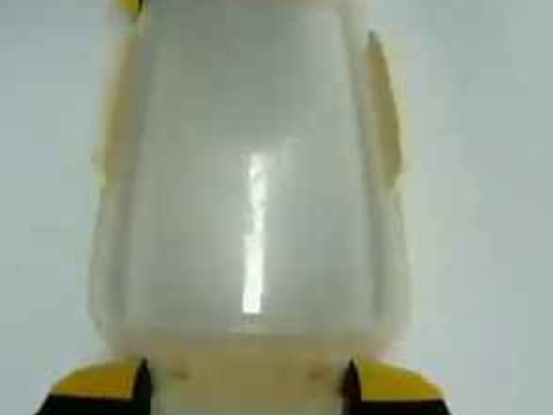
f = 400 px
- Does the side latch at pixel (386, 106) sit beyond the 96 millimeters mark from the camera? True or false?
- True
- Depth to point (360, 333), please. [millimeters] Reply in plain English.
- The distance from the camera to point (360, 333) is 125 millimeters.
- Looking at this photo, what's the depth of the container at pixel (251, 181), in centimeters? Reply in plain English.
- The container at pixel (251, 181) is at a depth of 13.6 centimeters.
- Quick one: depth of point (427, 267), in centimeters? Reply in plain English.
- The depth of point (427, 267) is 14.1 centimeters.
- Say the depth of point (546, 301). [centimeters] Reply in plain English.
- Relative to the camera, point (546, 301) sits at a depth of 13.9 centimeters.
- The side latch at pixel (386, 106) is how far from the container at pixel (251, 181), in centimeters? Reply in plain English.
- The 3D distance between the container at pixel (251, 181) and the side latch at pixel (386, 106) comes to 6.7 centimeters.
